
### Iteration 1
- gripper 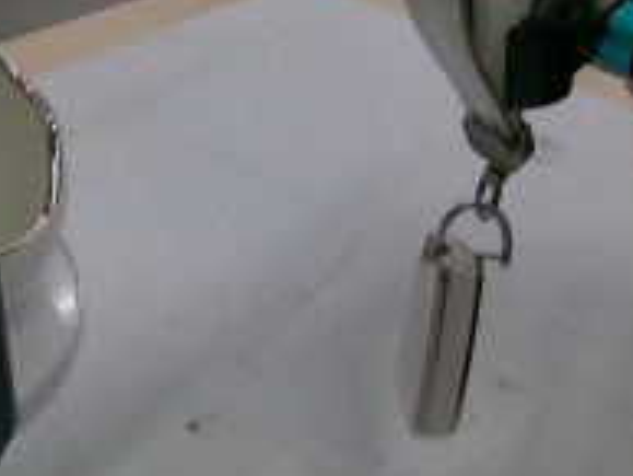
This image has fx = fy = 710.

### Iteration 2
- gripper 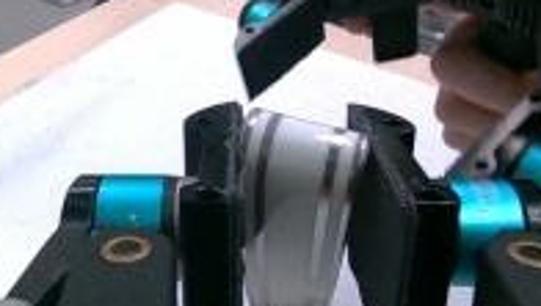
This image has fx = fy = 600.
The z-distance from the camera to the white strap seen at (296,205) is 0.098 m.
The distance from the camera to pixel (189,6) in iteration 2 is 0.708 m.
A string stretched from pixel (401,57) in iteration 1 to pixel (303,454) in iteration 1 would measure 0.408 m.
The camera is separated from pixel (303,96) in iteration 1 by 0.513 m.
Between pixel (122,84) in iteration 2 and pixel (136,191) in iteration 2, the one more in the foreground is pixel (136,191) in iteration 2.
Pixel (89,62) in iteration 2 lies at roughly 0.560 m from the camera.
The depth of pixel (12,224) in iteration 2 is 0.380 m.
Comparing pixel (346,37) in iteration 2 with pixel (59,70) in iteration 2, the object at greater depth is pixel (346,37) in iteration 2.
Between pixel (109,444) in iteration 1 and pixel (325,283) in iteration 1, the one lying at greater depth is pixel (325,283) in iteration 1.
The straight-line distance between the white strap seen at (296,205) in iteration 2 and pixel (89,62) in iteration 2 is 0.504 m.
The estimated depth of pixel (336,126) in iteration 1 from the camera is 0.488 m.
